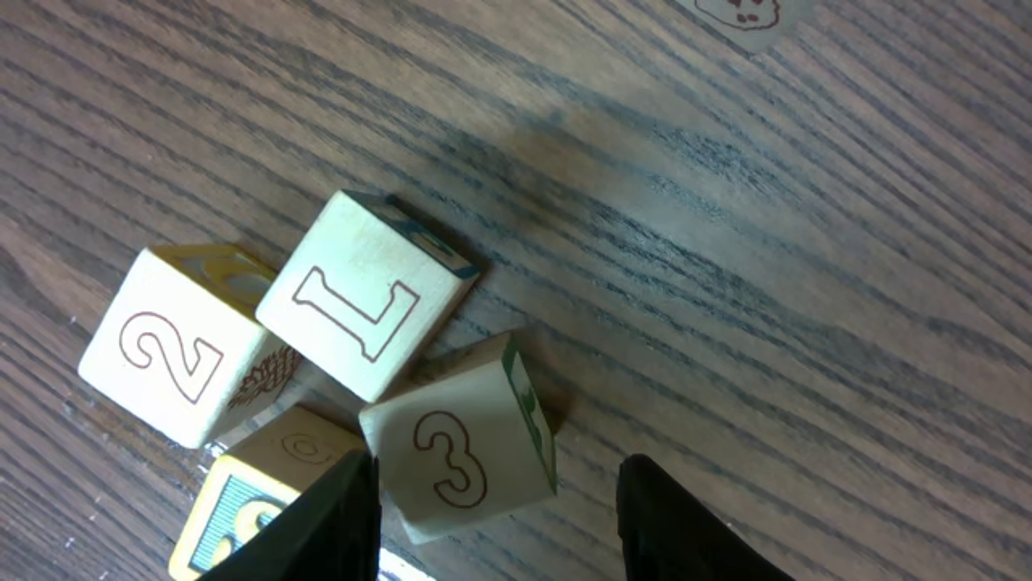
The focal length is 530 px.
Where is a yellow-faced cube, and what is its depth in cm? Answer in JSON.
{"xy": [184, 360], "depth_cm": 10.1}
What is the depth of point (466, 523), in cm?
10.1
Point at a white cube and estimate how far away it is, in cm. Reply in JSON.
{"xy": [374, 281], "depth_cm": 9.7}
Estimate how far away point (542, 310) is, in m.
0.126
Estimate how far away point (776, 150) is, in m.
0.120
